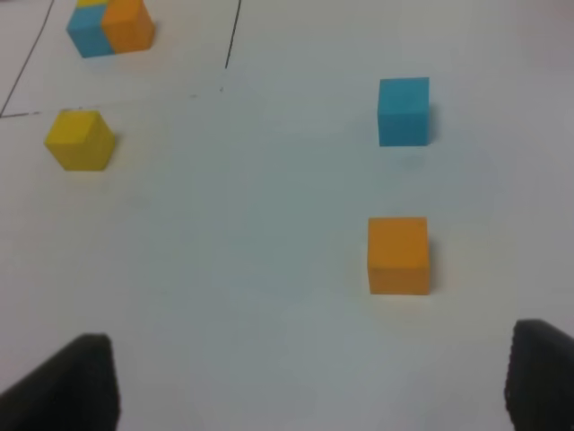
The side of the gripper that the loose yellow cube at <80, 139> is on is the left.
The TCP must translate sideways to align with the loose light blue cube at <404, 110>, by 3.6 inches right.
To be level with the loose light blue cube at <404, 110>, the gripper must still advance 13.2 inches.
